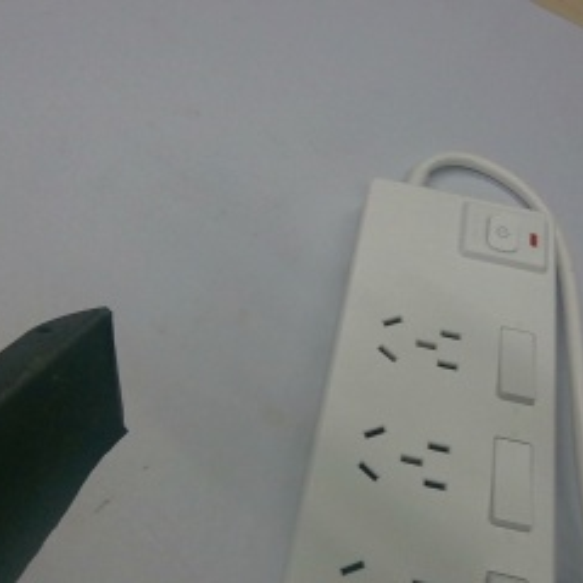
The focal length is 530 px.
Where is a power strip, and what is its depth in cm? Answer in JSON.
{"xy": [426, 506], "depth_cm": 17.7}
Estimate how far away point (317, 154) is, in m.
0.276
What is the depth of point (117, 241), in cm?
24.2
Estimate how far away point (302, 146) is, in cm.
27.8
